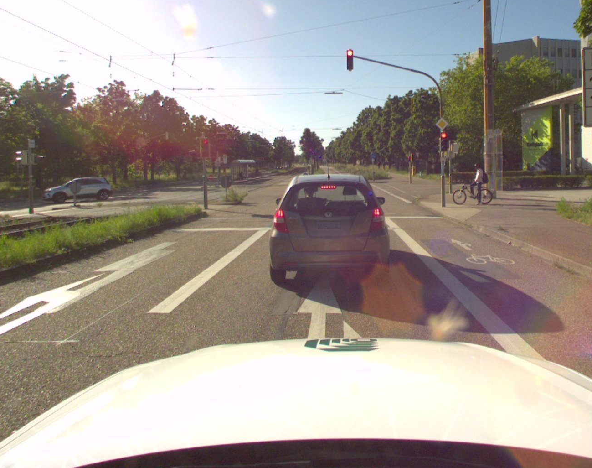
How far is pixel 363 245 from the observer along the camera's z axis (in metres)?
5.83

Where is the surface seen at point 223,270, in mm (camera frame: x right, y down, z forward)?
(-1103, 543, 7312)

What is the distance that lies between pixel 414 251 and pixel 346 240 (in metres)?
3.16

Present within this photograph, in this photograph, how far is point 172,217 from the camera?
14219 mm

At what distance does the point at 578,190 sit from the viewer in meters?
27.4

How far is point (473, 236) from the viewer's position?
1023cm

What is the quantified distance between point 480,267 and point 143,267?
17.9ft

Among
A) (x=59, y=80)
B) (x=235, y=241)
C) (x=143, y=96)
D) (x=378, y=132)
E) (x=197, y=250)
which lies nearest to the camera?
(x=197, y=250)

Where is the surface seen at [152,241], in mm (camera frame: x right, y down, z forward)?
(-3299, 114, 10808)

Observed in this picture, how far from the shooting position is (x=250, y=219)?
14989mm

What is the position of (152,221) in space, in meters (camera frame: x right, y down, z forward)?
(-3.92, -0.41, 12.80)

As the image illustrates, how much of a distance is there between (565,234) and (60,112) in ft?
162

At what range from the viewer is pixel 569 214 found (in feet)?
41.0

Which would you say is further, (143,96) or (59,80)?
(143,96)

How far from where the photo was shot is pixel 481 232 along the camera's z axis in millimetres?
10911

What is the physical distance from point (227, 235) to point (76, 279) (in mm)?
4731

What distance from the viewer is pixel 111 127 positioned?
184 feet

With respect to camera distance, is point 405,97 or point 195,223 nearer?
point 195,223

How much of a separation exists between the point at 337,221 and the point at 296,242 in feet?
2.01

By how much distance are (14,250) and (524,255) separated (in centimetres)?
864

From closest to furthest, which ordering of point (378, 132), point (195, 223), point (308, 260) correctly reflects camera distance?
point (308, 260), point (195, 223), point (378, 132)

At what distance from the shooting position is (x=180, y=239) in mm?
10831

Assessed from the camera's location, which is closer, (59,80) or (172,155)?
(59,80)
